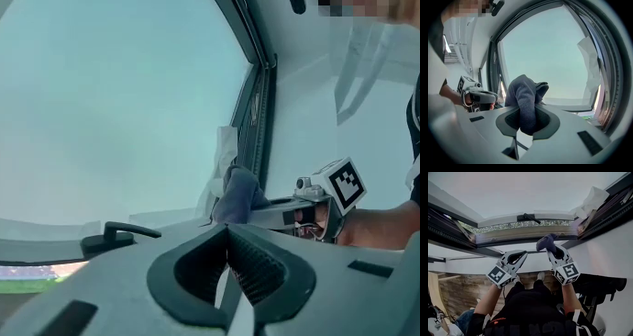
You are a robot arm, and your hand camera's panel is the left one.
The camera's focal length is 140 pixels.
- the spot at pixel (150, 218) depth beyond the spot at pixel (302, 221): 0.21 m
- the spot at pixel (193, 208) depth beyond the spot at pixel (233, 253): 0.43 m
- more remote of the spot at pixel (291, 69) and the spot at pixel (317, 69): The spot at pixel (291, 69)
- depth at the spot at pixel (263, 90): 0.51 m
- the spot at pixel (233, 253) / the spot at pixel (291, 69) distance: 0.77 m
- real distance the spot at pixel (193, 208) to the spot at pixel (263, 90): 0.57 m
